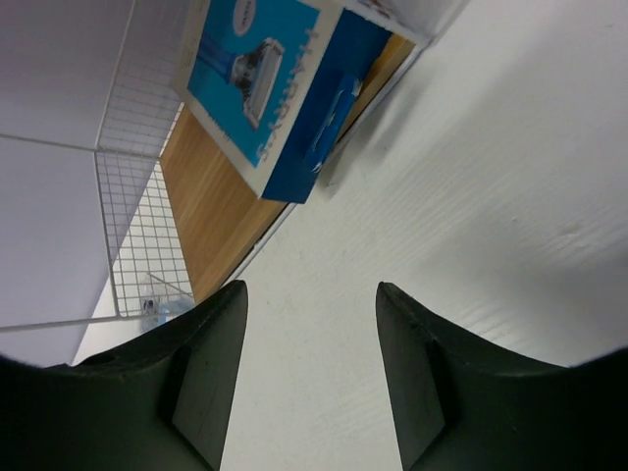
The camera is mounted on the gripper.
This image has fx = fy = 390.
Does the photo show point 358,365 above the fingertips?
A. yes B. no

B

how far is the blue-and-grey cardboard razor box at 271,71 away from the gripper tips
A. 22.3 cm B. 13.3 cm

B

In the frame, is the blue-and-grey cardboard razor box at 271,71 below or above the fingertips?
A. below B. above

B

